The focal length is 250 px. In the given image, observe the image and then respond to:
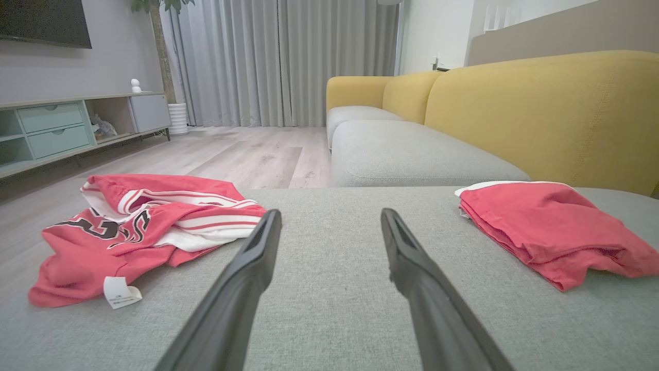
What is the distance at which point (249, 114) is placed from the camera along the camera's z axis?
12.034 ft

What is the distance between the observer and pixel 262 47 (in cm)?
335.2

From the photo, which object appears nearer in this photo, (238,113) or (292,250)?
(292,250)

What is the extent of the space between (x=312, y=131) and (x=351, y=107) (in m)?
0.948

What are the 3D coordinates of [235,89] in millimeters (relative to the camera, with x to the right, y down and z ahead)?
(-1345, -1526, 3539)

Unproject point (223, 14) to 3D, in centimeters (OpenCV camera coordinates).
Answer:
(-138.1, -237.9, 318.6)

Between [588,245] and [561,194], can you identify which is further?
[561,194]

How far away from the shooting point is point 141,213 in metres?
0.283

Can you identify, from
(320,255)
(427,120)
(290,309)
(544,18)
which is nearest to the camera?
(290,309)

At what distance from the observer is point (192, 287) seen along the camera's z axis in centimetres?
23.9

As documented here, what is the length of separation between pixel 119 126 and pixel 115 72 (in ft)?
2.059

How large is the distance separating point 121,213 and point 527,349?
0.442m

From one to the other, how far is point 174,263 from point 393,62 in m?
3.906

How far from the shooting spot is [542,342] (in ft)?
0.616

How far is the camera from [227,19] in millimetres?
3209

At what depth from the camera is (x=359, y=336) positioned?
0.640 feet

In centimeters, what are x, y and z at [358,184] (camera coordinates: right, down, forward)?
(7.8, -3.3, 68.4)

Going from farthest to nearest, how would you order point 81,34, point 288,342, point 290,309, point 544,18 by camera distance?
1. point 81,34
2. point 544,18
3. point 290,309
4. point 288,342

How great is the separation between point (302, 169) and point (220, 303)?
5.846 feet

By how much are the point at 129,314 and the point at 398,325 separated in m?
0.233

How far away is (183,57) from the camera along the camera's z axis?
3.353m

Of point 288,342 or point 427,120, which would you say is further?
point 427,120

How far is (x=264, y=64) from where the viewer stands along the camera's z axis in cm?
343.0
